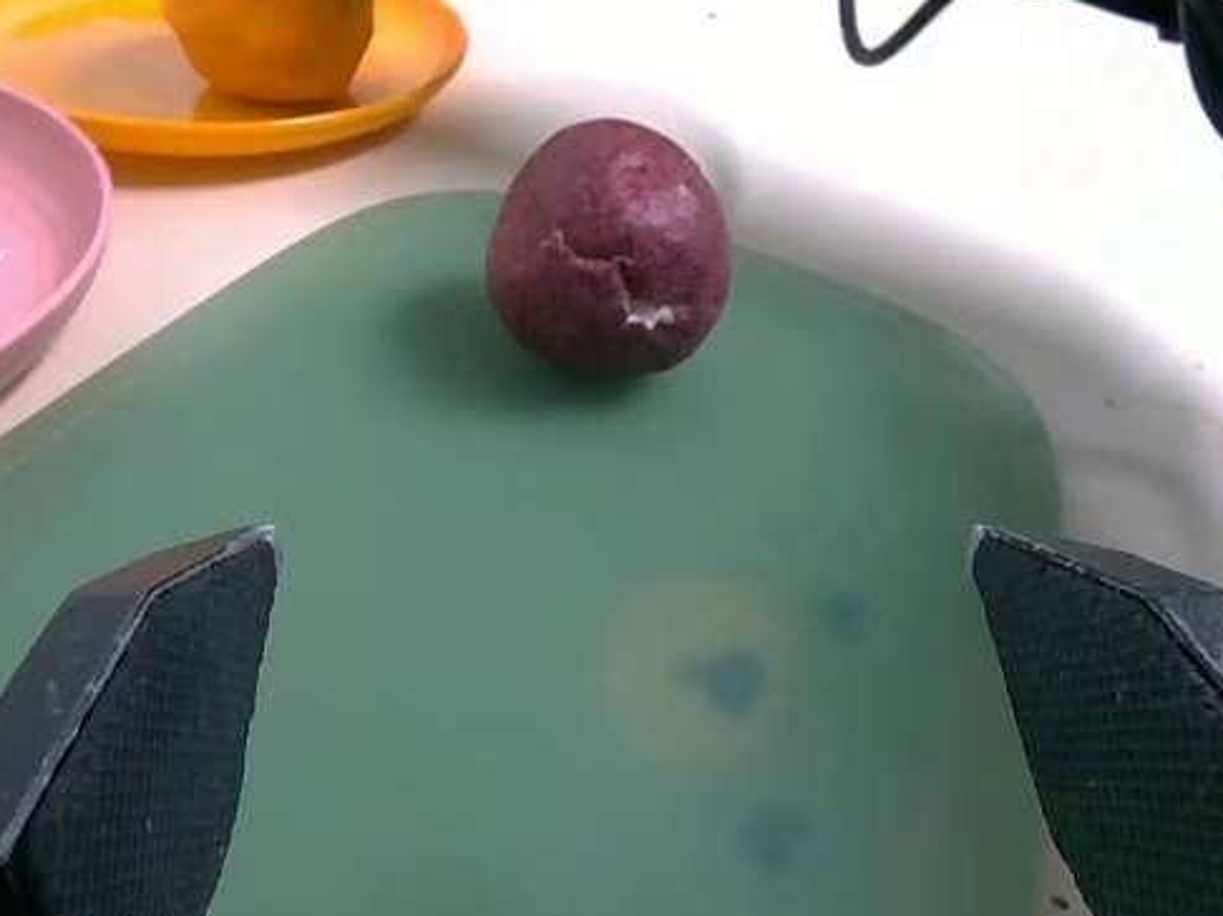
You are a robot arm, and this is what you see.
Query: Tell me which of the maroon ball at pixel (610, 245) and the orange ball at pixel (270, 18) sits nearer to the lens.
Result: The maroon ball
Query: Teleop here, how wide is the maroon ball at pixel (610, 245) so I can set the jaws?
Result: Approx. 5.7 centimeters
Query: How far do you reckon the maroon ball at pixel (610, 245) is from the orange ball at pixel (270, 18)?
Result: Approx. 17.4 centimeters
